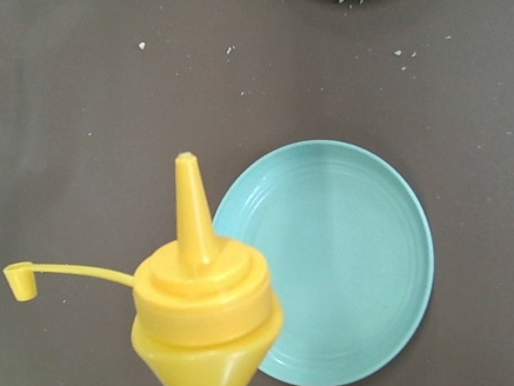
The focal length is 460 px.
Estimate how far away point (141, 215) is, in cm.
50.2
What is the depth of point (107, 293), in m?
0.523
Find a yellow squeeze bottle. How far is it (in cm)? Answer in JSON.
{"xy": [208, 320], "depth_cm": 11.5}
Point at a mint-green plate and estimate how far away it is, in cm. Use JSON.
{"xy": [336, 221], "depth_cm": 37.8}
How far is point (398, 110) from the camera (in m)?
0.363
